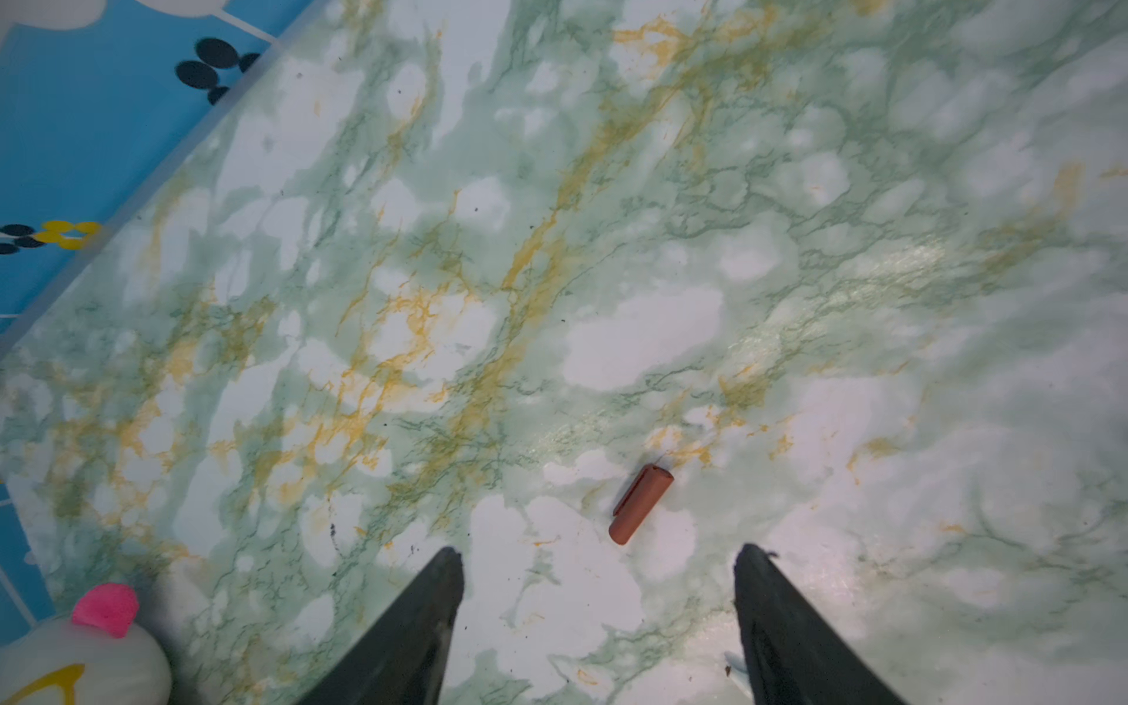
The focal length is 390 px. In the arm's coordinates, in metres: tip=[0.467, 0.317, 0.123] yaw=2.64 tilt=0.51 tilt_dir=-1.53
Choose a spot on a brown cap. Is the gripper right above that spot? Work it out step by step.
Brown cap: at (641, 504)
Where the gripper would land: (651, 442)
Offset right in the image ~ -0.004 m
Offset up in the image ~ -0.026 m
Image right, in the arm's axes = (cos(yaw), sin(yaw)) = (cos(2.64), sin(2.64)) = (-0.877, 0.481)
Image up, in the arm's axes = (-sin(yaw), cos(yaw)) = (-0.481, -0.877)
Move = offset right * image right + offset up * image up = -0.004 * (-0.877, 0.481) + (-0.026) * (-0.481, -0.877) = (0.016, 0.021) m
Goal = tip + move = (0.467, 0.317) + (0.016, 0.021) = (0.483, 0.338) m
Length of the move = sqrt(0.016**2 + 0.021**2) = 0.026 m
Lined up (within 0.02 m)? 0.026 >= 0.02, so no
